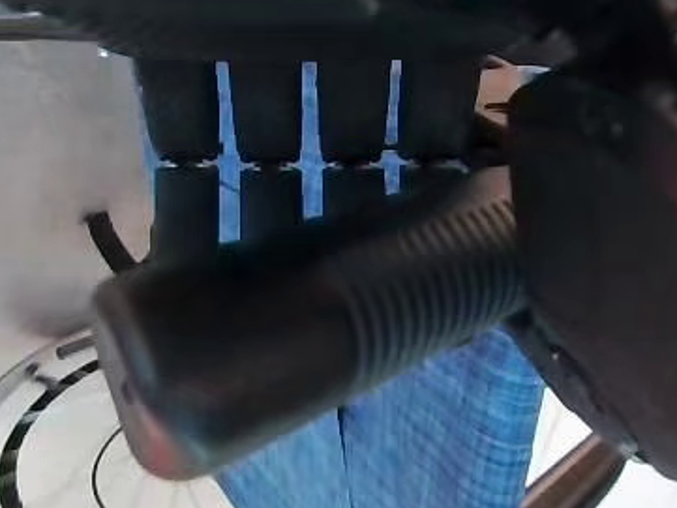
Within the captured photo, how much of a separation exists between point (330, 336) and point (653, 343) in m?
0.037

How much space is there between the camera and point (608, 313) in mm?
68

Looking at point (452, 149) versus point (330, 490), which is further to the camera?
point (330, 490)

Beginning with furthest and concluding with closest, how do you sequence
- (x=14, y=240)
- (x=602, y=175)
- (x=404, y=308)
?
(x=14, y=240), (x=404, y=308), (x=602, y=175)

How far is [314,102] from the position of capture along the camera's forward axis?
150 mm

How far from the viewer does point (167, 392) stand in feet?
0.219

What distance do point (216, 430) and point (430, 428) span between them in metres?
0.174

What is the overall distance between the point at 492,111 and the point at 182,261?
2.95 inches

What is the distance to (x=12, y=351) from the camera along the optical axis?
0.770 m

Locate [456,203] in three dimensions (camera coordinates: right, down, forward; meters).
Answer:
(0.018, -0.008, 0.090)

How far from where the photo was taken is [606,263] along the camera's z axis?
0.215ft

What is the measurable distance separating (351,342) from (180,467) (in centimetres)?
2.7

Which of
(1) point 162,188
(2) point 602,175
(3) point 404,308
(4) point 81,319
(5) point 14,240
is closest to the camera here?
(2) point 602,175

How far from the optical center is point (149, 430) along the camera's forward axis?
0.224 feet

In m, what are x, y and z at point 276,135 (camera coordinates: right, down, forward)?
(-0.013, -0.025, 0.119)

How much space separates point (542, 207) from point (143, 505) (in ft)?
3.377

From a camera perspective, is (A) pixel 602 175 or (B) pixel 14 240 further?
(B) pixel 14 240

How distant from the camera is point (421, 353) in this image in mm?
87

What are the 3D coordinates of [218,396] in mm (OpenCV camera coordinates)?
(-15, 17, 69)

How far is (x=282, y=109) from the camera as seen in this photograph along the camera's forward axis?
11.5cm

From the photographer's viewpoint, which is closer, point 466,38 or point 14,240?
point 466,38

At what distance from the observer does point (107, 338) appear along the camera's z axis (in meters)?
0.071

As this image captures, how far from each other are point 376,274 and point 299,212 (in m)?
0.049
